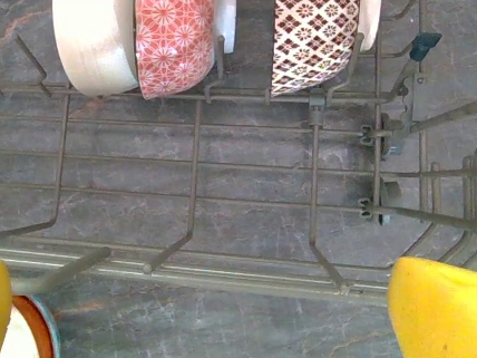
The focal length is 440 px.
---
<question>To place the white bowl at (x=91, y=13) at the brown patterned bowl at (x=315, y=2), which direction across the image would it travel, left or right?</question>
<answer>right</answer>
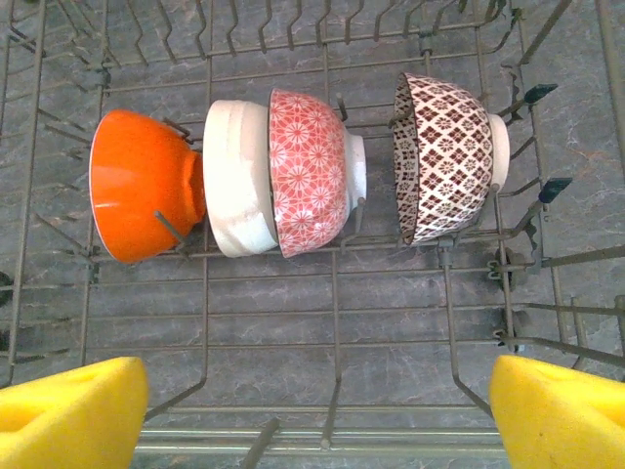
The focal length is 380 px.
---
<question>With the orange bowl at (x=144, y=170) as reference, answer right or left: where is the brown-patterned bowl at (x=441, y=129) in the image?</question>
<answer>right</answer>
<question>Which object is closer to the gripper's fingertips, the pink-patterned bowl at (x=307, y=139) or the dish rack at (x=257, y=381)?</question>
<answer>pink-patterned bowl</answer>
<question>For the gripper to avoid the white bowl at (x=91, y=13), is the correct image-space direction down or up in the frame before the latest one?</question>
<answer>down</answer>
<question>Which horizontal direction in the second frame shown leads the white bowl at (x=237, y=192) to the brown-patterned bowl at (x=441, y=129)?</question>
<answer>right</answer>
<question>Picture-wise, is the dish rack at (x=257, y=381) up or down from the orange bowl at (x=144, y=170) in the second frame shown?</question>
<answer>down</answer>
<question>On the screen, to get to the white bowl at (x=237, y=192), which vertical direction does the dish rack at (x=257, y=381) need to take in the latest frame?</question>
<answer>up</answer>
